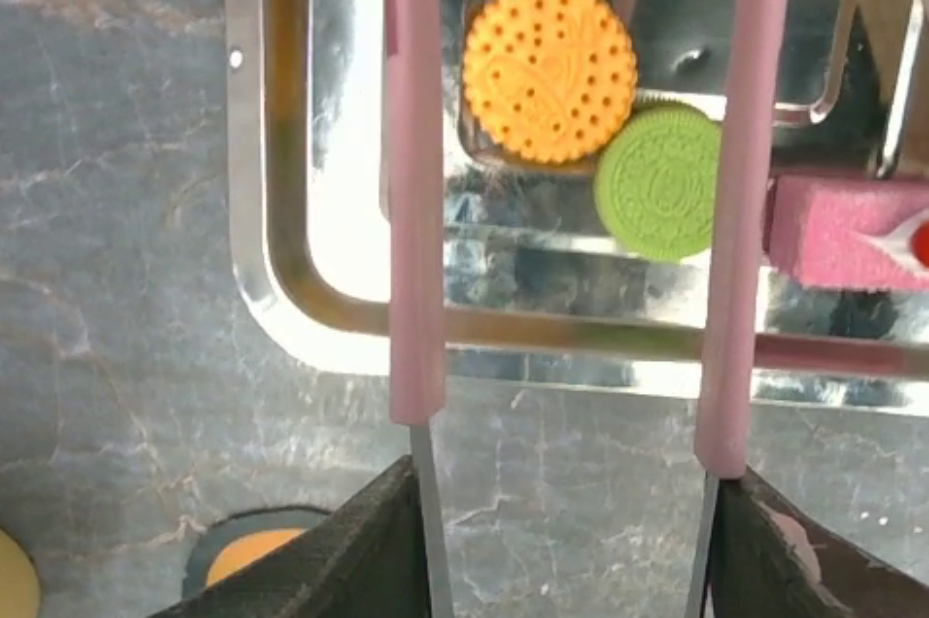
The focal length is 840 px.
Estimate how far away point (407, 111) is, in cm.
13.8
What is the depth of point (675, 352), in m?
0.27
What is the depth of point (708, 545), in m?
0.14
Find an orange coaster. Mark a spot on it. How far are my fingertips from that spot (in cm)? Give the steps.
Where the fingertips would meet: pixel (567, 470), depth ≈ 14.9 cm
Orange coaster: pixel (545, 49), depth ≈ 23.0 cm
Forward = object depth − fingertip depth = 23.0 − 14.9 = 8.1 cm
Right of the fingertips ≈ -0.7 cm
Down from the fingertips ≈ -10.5 cm
Distance = √(forward² + right² + down²) = √(8.1² + (-0.7)² + (-10.5)²) = 13.3 cm
